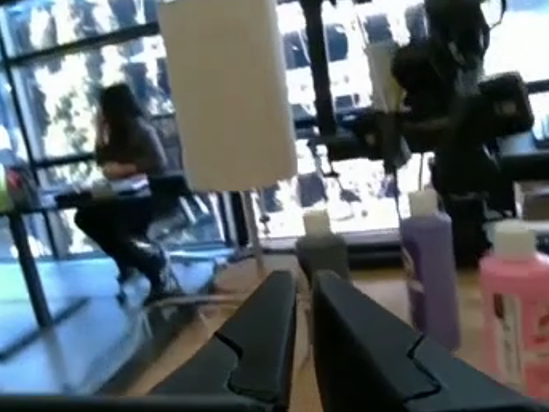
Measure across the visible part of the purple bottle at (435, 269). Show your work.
Real size ≈ 4.8 cm
Edge pixels: (405, 273), (454, 268)
Apparent size = √((454 - 405)² + (273 - 268)²) = 49 px
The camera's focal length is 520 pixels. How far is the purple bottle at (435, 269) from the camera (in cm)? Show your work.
Distance = focal length · real size / apparent size = 520 · 4.8 / 49 = 50.9 cm
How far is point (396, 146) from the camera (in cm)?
55.9
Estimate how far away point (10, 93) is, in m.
3.970
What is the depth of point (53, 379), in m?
2.424
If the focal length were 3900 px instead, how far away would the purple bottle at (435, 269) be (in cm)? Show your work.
Distance = focal length · real size / apparent size = 3900 · 4.8 / 49 = 382.0 cm
